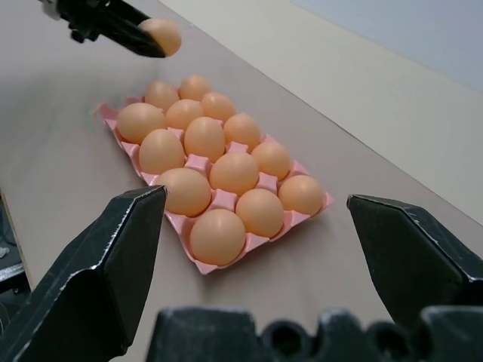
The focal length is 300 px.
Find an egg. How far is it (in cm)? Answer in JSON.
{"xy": [216, 237], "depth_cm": 20.8}
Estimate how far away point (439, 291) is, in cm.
6.3
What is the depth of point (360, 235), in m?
0.10
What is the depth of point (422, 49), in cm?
59.8
